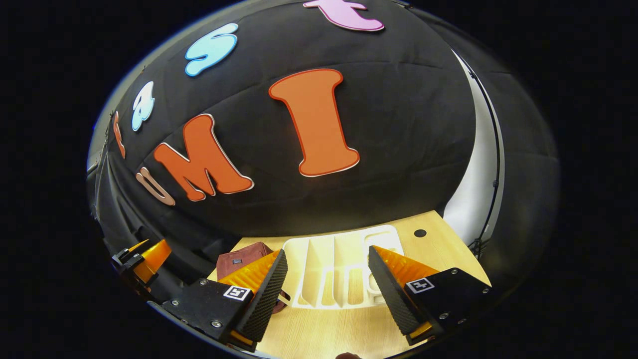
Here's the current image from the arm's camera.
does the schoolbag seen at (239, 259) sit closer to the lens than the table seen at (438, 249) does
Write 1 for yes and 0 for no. 0
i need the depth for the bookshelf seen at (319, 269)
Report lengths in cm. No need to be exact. 47 cm
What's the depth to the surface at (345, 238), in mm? 431 mm
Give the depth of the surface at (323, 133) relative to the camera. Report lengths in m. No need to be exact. 0.35 m
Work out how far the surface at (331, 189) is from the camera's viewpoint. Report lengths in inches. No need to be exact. 18 in
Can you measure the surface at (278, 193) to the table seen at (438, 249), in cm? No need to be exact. 58 cm
